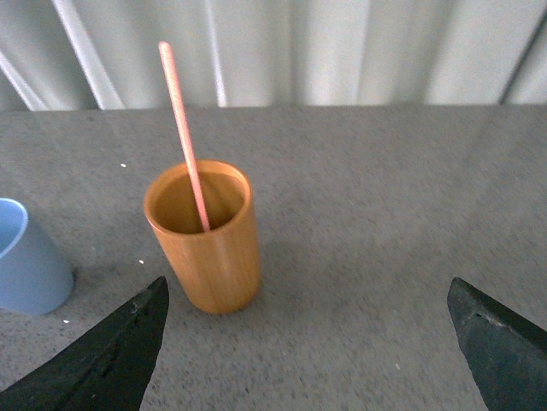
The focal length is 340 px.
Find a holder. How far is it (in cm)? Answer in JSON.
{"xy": [207, 243], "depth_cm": 23.6}
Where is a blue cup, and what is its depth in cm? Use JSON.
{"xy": [26, 261], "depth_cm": 27.7}
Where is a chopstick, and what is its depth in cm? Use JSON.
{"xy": [183, 129], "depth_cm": 26.3}
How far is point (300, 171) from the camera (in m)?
0.451
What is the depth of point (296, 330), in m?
0.319
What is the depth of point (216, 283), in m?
0.280
